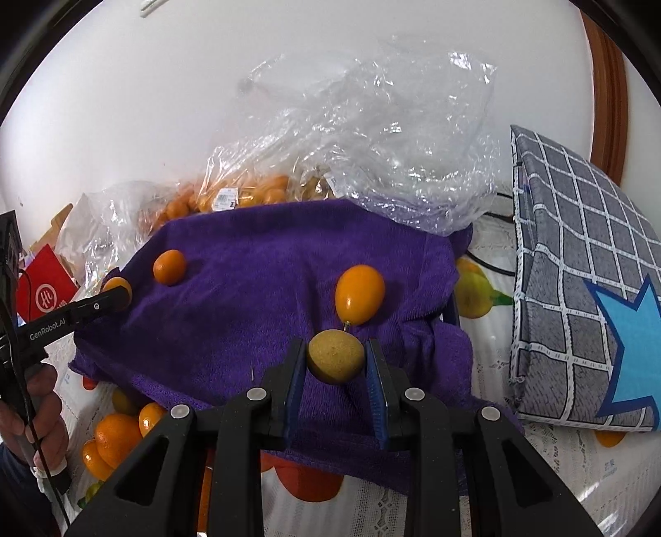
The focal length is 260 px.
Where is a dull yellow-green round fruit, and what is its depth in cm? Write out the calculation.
Pixel: (336, 356)
Endpoints: (336, 329), (336, 385)
Span in the image = 385 - 329 = 56 px
Real span ≈ 2.5 cm
Distance from the camera = focal length · real span / span in the image = 260 · 2.5 / 56 = 11.6 cm
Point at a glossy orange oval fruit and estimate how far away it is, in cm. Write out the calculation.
Pixel: (360, 294)
Endpoints: (360, 264), (360, 325)
Span in the image = 325 - 264 = 61 px
Real span ≈ 3.9 cm
Distance from the camera = focal length · real span / span in the image = 260 · 3.9 / 61 = 16.6 cm
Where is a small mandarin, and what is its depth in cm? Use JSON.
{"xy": [170, 266], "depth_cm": 22.4}
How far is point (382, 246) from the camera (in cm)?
21.3
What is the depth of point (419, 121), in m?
0.195
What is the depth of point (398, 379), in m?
0.087
